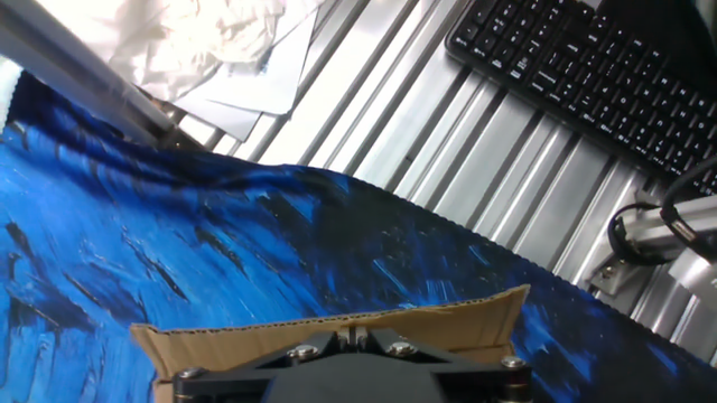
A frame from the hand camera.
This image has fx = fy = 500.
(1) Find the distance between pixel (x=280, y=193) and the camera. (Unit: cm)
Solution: I'd say 43.9 centimetres.
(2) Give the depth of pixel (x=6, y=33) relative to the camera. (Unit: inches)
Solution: Roughly 9.4 inches.
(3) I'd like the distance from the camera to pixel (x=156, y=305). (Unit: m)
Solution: About 0.429 metres.
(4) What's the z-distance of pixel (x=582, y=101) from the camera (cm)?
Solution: Maybe 45.4 centimetres.
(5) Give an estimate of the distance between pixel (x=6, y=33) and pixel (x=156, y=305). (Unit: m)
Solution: It's about 0.253 metres.
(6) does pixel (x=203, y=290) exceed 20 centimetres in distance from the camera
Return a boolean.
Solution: True
